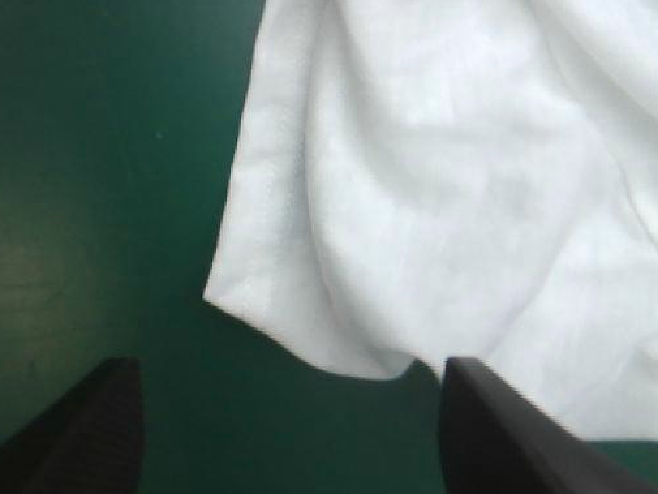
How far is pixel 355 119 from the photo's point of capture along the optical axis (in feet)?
0.59

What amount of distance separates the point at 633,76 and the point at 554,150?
0.03 m

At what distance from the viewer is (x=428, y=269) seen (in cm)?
18.9

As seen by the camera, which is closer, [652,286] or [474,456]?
[474,456]

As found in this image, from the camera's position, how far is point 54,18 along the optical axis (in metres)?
0.18

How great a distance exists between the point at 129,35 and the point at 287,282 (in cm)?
8.4

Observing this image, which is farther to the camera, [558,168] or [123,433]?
[558,168]

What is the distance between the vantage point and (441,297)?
19.2 cm

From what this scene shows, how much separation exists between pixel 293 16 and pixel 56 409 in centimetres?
12.7

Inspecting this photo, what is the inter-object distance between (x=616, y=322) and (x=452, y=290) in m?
0.05

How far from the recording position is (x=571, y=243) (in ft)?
0.63

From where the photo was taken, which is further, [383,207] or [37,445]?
[383,207]

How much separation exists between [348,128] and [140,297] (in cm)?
8.0

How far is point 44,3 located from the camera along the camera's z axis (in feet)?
0.58

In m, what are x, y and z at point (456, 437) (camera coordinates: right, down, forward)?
(0.021, 0.032, 0.111)

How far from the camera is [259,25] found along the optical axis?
181 millimetres

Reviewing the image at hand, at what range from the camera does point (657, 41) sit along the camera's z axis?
7.18 inches

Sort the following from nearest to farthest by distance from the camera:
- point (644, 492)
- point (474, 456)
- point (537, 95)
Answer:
point (644, 492)
point (474, 456)
point (537, 95)

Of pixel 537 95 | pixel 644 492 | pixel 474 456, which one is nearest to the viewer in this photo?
pixel 644 492

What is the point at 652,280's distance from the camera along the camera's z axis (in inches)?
7.68

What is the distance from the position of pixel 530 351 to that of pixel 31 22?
17.3cm

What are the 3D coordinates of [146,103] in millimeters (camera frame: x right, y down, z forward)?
(-53, -42, 183)

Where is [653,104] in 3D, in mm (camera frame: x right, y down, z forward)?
(90, -40, 186)
